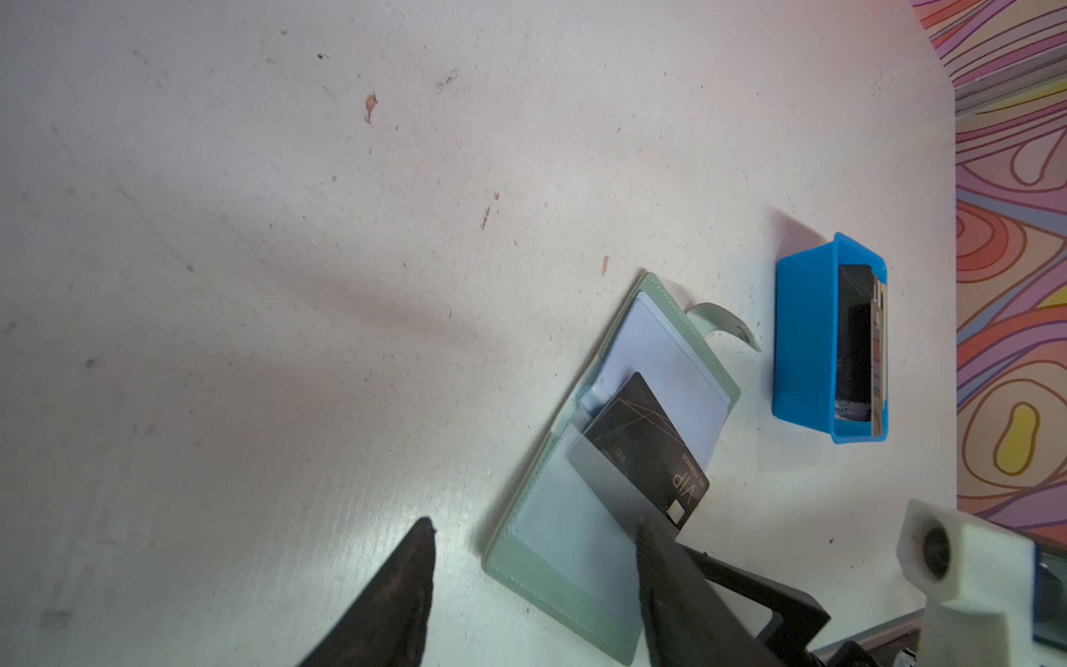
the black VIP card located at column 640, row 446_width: 3.7 cm.
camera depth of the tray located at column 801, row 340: 26.0 cm.
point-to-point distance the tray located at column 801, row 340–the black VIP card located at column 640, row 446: 15.7 cm.
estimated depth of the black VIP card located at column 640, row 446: 19.0 cm.
